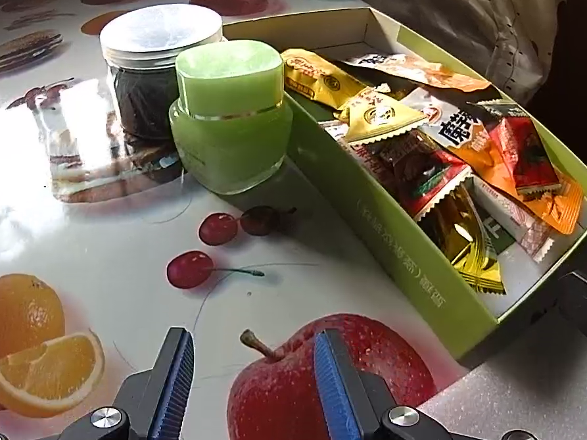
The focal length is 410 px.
The distance between the lens and the matching lid at column 231, row 81 is 0.157 metres.
From where the picture was taken, the white lid at column 161, row 32 is about 0.195 metres away.
The width of the matching lid at column 231, row 81 is 0.045 metres.
